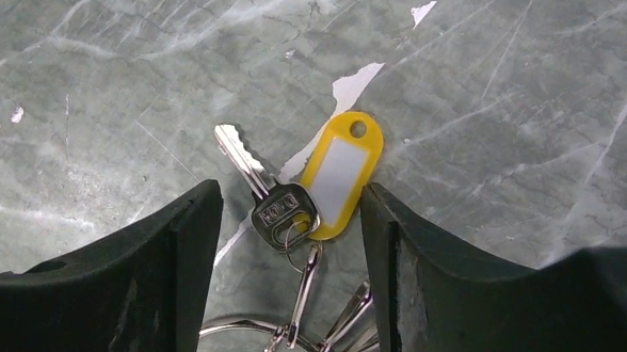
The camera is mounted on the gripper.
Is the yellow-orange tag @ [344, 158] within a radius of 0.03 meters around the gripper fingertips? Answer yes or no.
yes
